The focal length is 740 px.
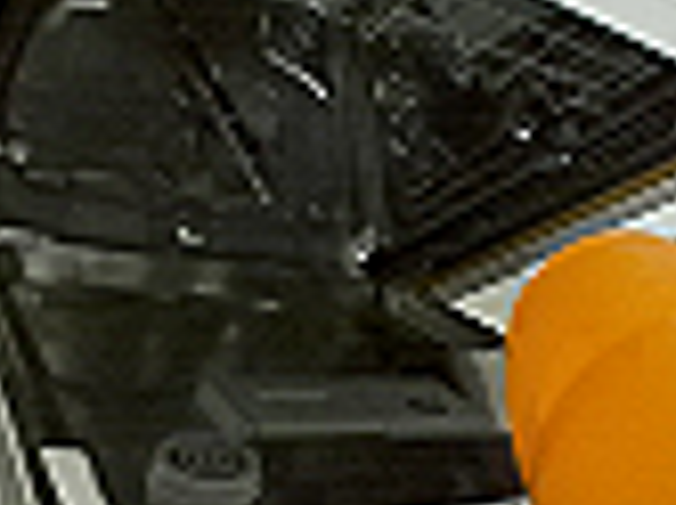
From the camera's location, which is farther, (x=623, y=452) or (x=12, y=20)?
(x=12, y=20)

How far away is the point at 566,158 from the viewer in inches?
31.39

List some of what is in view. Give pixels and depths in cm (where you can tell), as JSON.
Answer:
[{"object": "lowered door", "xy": [264, 476], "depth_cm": 38.9}, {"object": "wire racks", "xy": [452, 20]}]

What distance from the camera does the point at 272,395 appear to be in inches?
19.57

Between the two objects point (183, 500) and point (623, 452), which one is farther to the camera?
point (183, 500)

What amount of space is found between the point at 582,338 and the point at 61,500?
0.909 ft

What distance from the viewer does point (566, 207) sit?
0.816 metres

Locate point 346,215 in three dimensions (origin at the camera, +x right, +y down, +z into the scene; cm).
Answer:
(1.4, -5.7, 113.9)

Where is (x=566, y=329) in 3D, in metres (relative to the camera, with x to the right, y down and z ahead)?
(0.045, 0.015, 0.142)

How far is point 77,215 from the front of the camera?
0.917m

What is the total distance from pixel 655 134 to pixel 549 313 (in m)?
0.643

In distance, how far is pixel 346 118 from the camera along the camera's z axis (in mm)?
1185

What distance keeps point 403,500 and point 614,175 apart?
491 mm

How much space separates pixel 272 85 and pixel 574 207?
54.8cm

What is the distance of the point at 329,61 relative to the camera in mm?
1226

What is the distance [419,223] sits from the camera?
1.043 m

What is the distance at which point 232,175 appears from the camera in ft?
3.479

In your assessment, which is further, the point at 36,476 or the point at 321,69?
the point at 321,69
